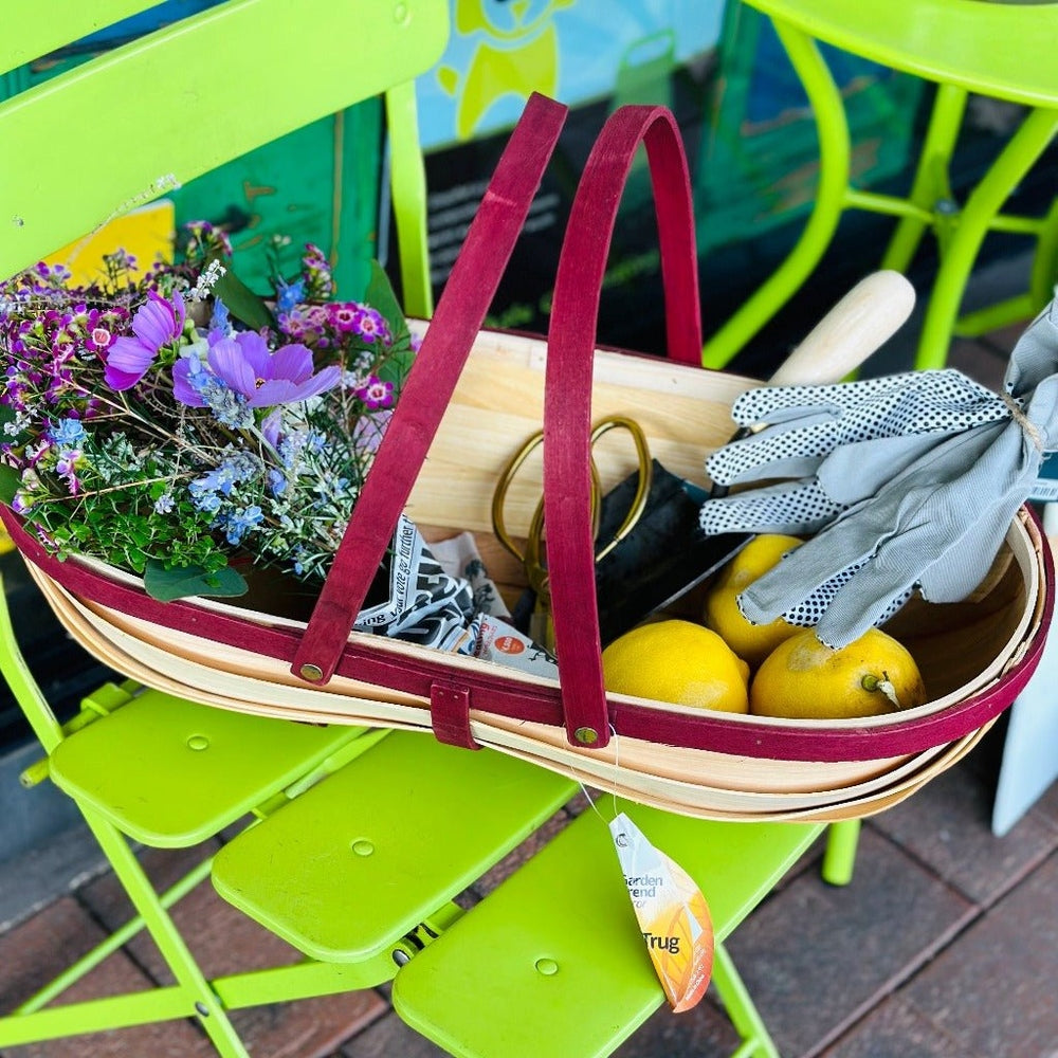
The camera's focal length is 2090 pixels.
> Set the gripper width for the garden tool in basket at (678,500): how wide is it?
Probably around 0.060m.
> What's the biggest dimension of the lemon at (836,679)?
Around 0.077m long.
> The curved wooden basket side length?
It's about 0.462m long.
